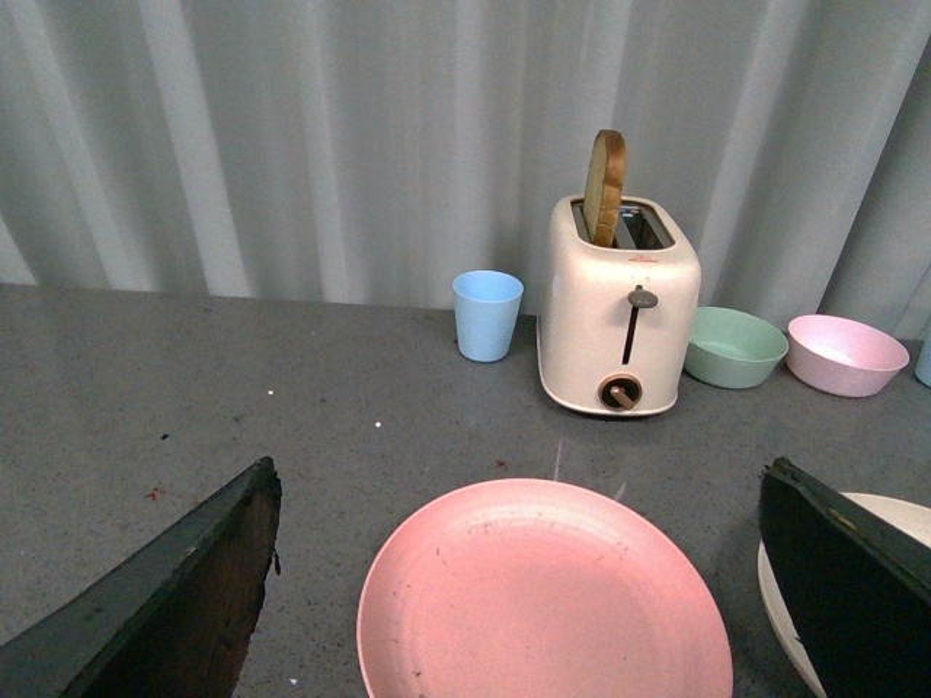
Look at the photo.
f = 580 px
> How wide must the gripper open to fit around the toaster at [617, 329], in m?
approx. 0.137 m
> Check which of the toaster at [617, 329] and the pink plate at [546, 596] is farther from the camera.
the toaster
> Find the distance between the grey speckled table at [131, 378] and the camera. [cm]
approx. 60.9 cm
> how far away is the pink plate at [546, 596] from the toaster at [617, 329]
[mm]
approx. 234 mm
